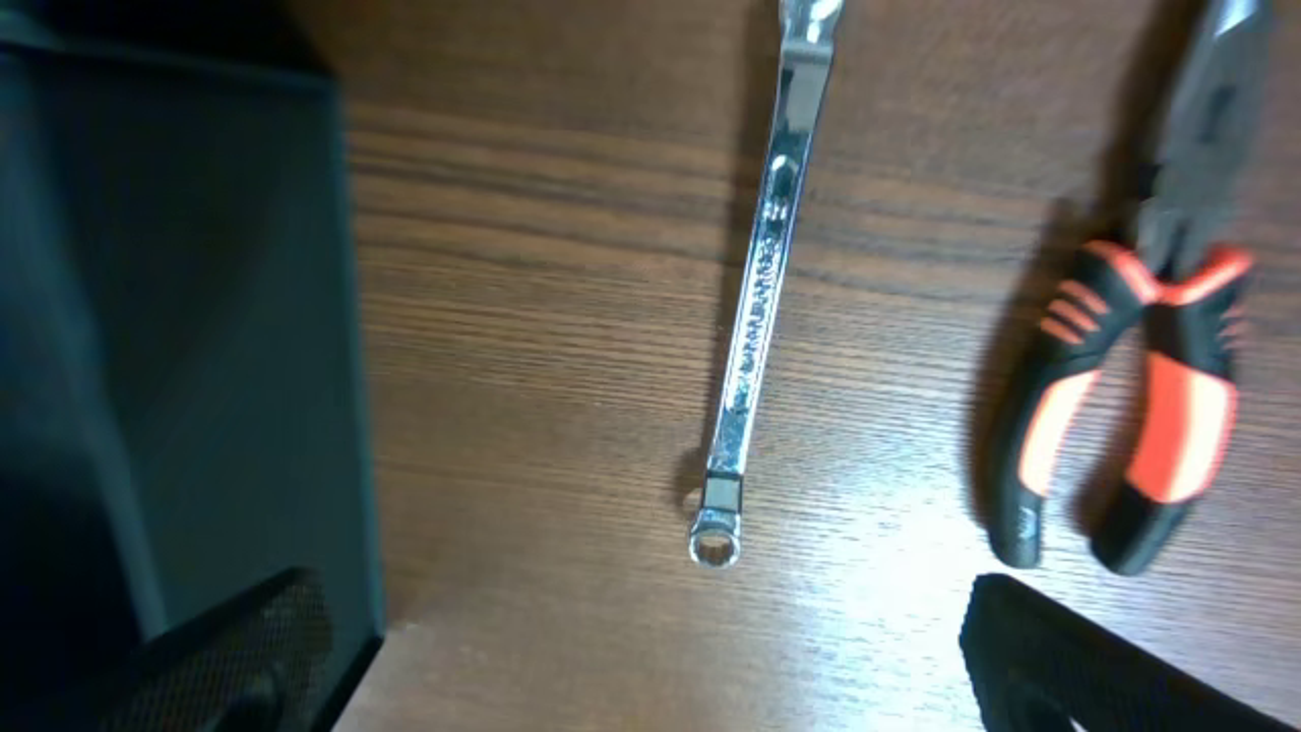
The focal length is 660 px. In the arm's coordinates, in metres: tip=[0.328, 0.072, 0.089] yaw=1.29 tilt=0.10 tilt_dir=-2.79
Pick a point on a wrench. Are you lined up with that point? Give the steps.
Wrench: pixel (720, 509)
Going straight down, the gripper lands at: (667, 370)
Error right in the picture ≈ 0.016 m
Error up in the picture ≈ -0.038 m
Picture right, in the arm's axes = (cos(yaw), sin(yaw)) = (cos(1.29), sin(1.29)) = (0.277, 0.961)
Picture up, in the arm's axes = (-sin(yaw), cos(yaw)) = (-0.961, 0.277)
Move = error right × picture right + error up × picture up = 0.016 × (0.277, 0.961) + (-0.038) × (-0.961, 0.277) = (0.041, 0.005) m
Target = tip + move = (0.328, 0.072) + (0.041, 0.005) = (0.369, 0.077) m
Distance to move = √(0.041² + 0.005²) = 0.041 m
Lined up (within 0.02 m)? 0.041 ≥ 0.02, so no
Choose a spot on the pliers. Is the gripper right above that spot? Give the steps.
Pliers: pixel (1167, 281)
Going straight down, the gripper lands at: (667, 370)
Error right in the picture ≈ 0.119 m
Error up in the picture ≈ 0.032 m
Picture right, in the arm's axes = (cos(yaw), sin(yaw)) = (cos(1.29), sin(1.29)) = (0.277, 0.961)
Picture up, in the arm's axes = (-sin(yaw), cos(yaw)) = (-0.961, 0.277)
Move = error right × picture right + error up × picture up = 0.119 × (0.277, 0.961) + 0.032 × (-0.961, 0.277) = (0.002, 0.123) m
Target = tip + move = (0.328, 0.072) + (0.002, 0.123) = (0.330, 0.195) m
Distance to move = √(0.002² + 0.123²) = 0.123 m
Lined up (within 0.02 m)? 0.123 ≥ 0.02, so no
